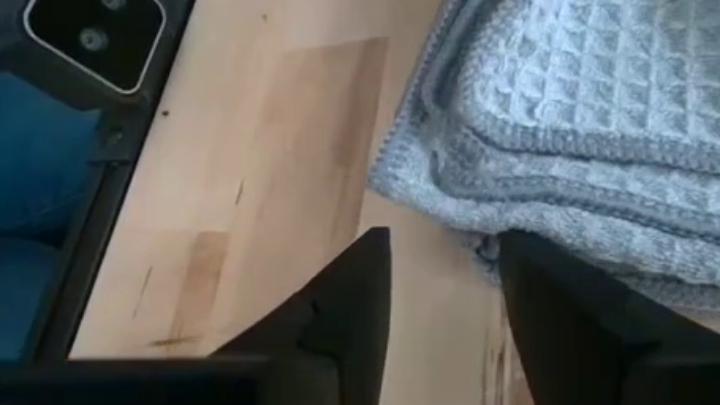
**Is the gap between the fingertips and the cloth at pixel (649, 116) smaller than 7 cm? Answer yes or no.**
Yes

